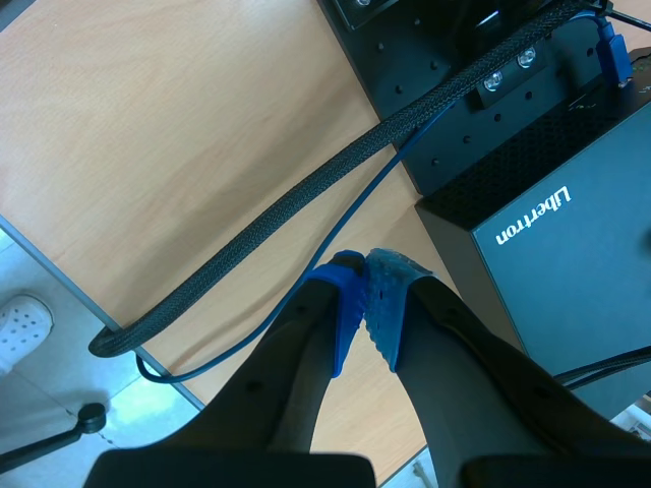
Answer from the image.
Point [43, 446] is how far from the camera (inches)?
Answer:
38.0 in.
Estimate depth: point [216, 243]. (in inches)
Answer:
11.2 in.
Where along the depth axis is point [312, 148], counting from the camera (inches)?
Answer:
11.1 in.
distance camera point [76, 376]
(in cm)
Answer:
100.1 cm.
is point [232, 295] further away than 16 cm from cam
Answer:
Yes.
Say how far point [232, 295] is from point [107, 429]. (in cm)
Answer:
103.3 cm.
